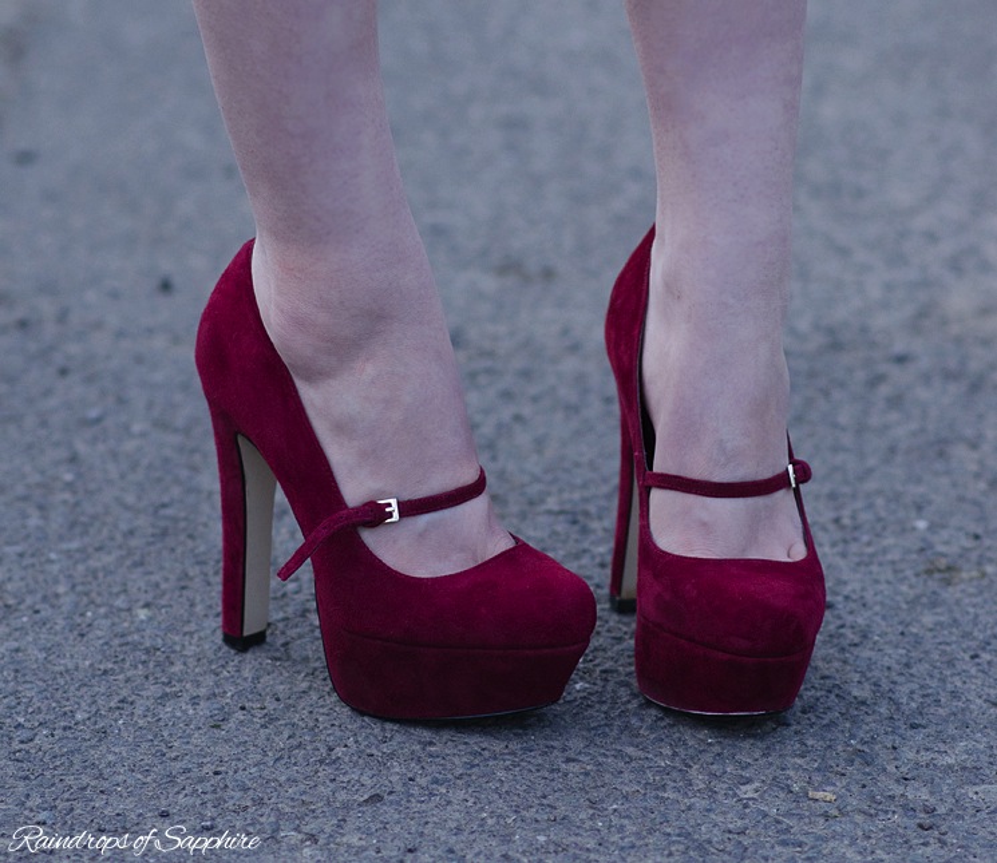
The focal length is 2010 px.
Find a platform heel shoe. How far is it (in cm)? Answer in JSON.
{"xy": [703, 597], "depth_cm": 99.8}
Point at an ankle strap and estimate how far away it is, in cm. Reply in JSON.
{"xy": [379, 517], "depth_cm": 101.0}
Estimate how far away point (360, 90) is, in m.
0.97
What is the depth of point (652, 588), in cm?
102.3
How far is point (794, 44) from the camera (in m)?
1.02
